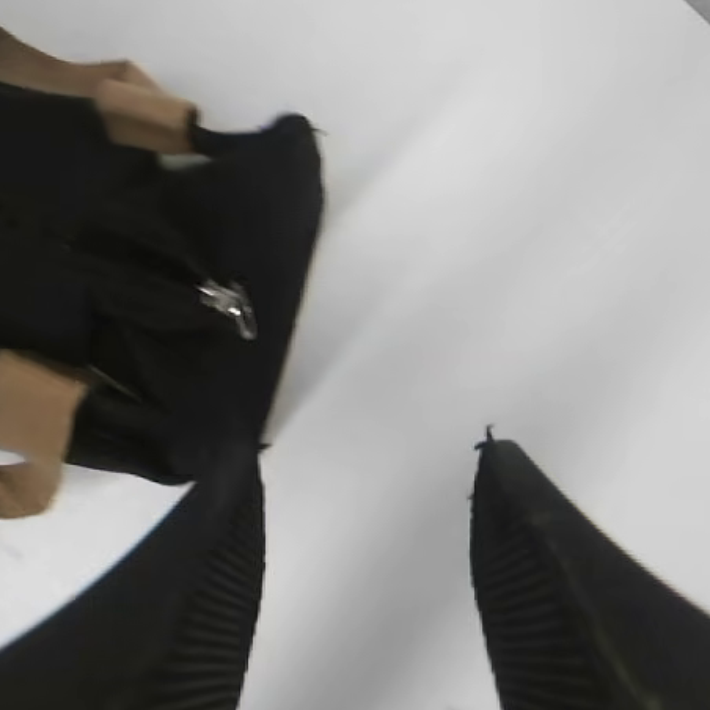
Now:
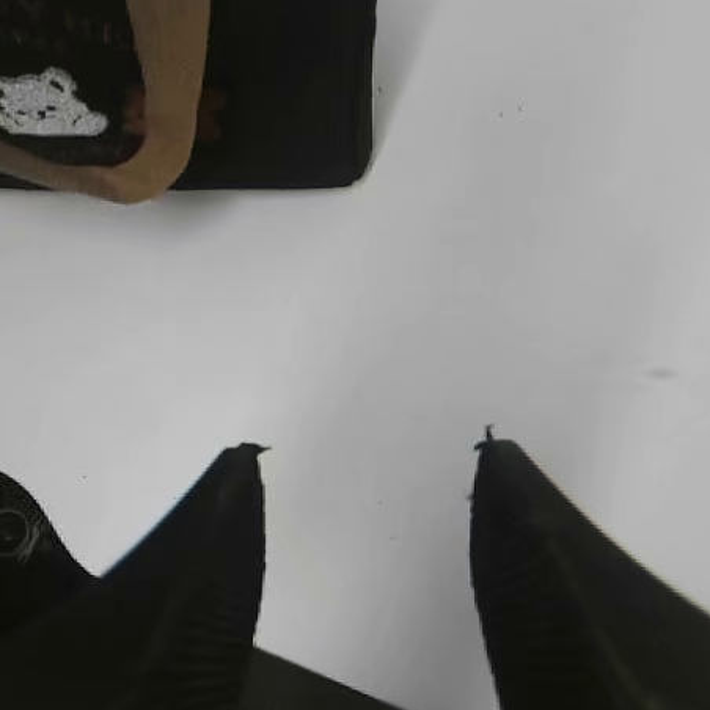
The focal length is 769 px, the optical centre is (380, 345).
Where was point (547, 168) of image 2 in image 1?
[410, 514]
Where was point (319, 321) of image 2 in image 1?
hidden
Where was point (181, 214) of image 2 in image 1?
[70, 475]
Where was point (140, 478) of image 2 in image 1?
out of view
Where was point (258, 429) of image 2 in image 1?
hidden
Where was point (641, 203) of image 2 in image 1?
hidden
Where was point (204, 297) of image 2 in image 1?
[68, 556]
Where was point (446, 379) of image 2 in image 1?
[261, 685]
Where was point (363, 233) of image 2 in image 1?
hidden
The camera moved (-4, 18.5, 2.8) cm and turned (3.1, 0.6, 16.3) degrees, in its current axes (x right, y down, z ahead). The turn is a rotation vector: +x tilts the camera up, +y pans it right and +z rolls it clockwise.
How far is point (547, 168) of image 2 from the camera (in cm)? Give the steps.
Same point in image 1: (410, 514)
Lens distortion: small
Without the rotation = (410, 514) rotated by (-3.1, -0.6, -16.3) degrees = (455, 543)
Disparity in y = 543 − 168 = 375 px
Pixels from centre = 543 − 345 = 198 px
Depth = (focal length × move down − pixels from centre × move ahead) ÷ disparity = (769 × 18.5 − 198 × 2.8) ÷ 375 = (14226.5 − 554.4) ÷ 375 = 13672.1 ÷ 375 = 36.5 cm
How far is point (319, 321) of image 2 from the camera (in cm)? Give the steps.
Same point in image 1: hidden, so can't triangulate
Estimated depth ≈ 34.6 cm
